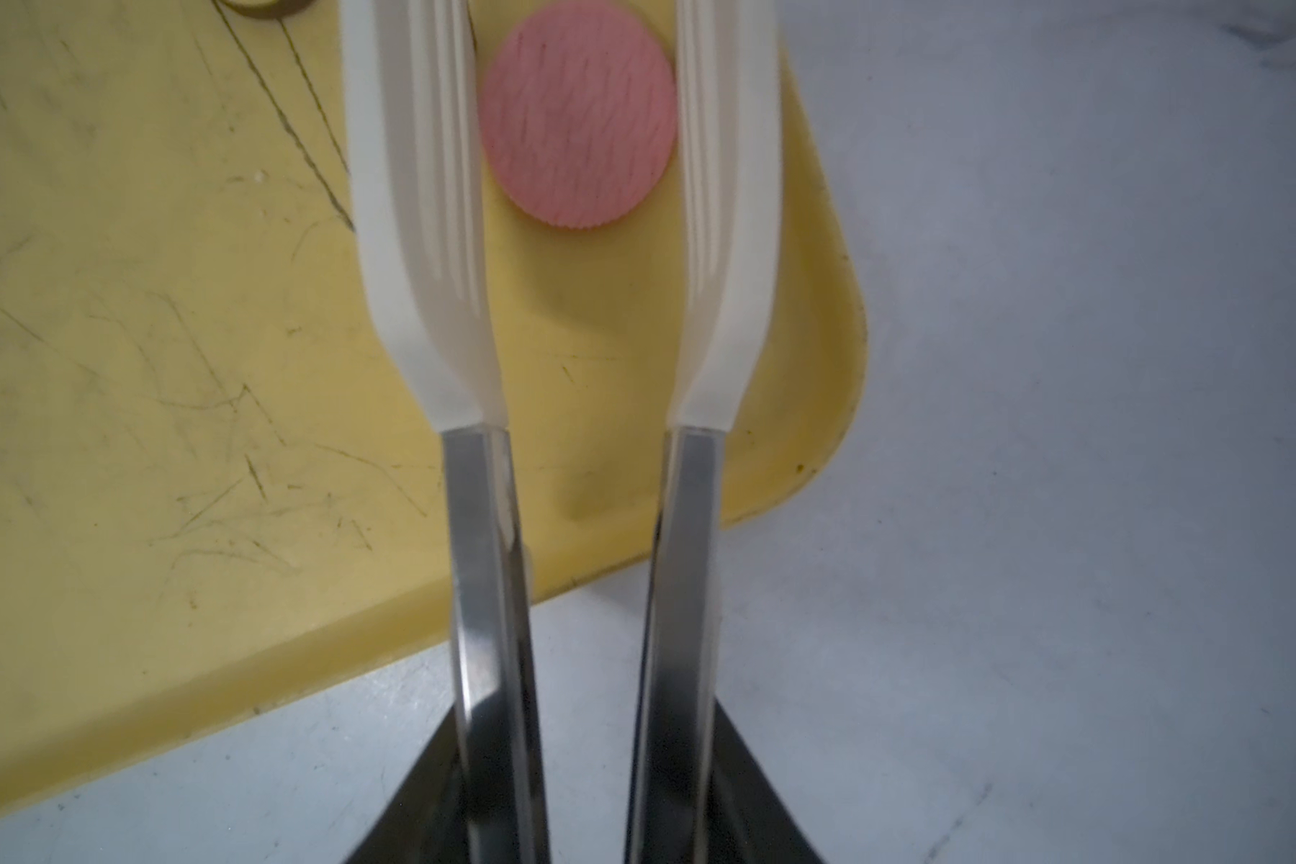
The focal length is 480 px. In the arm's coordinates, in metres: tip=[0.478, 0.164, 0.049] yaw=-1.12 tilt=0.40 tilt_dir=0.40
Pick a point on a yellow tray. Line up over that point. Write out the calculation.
Yellow tray: at (180, 520)
Spot straight below the gripper: (587, 640)
Offset right in the image ≈ -0.101 m
Offset up in the image ≈ 0.029 m
Image right, in the arm's axes = (cos(yaw), sin(yaw)) = (cos(-1.12), sin(-1.12)) = (0.436, -0.900)
Image up, in the arm's axes = (-sin(yaw), cos(yaw)) = (0.900, 0.436)
Move = offset right × image right + offset up × image up = -0.101 × (0.436, -0.900) + 0.029 × (0.900, 0.436) = (-0.018, 0.104) m
Target = tip + move = (0.478, 0.164) + (-0.018, 0.104) = (0.460, 0.268) m
Length of the move = √((-0.018)² + 0.104²) = 0.106 m
Lined up already (within 0.02 m)? 0.106 ≥ 0.02, so no
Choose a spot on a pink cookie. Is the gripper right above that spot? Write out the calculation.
Pink cookie: at (578, 91)
Spot straight below the gripper: (587, 640)
Offset right in the image ≈ -0.003 m
Offset up in the image ≈ 0.115 m
Image right, in the arm's axes = (cos(yaw), sin(yaw)) = (cos(-1.12), sin(-1.12)) = (0.436, -0.900)
Image up, in the arm's axes = (-sin(yaw), cos(yaw)) = (0.900, 0.436)
Move = offset right × image right + offset up × image up = -0.003 × (0.436, -0.900) + 0.115 × (0.900, 0.436) = (0.102, 0.053) m
Target = tip + move = (0.478, 0.164) + (0.102, 0.053) = (0.580, 0.217) m
Length of the move = √(0.102² + 0.053²) = 0.115 m
Lined up (within 0.02 m)? 0.115 ≥ 0.02, so no
